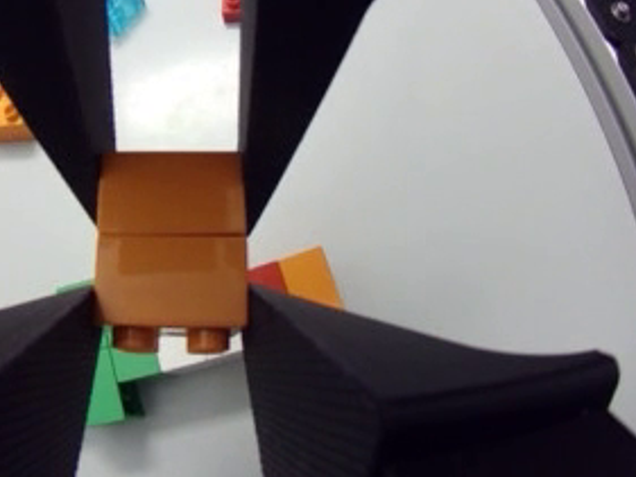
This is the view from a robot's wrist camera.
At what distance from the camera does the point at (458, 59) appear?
roughly 281 mm
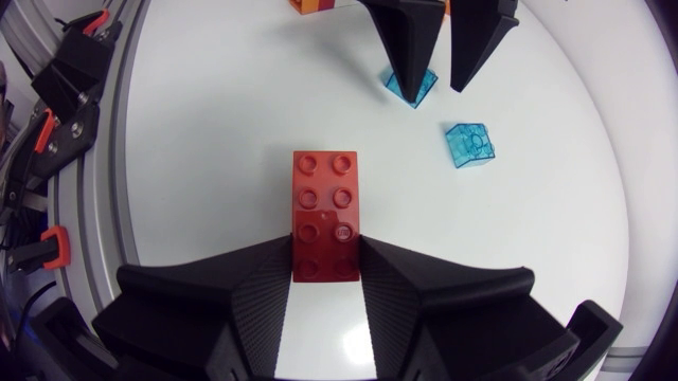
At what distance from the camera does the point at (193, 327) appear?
roughly 34 mm
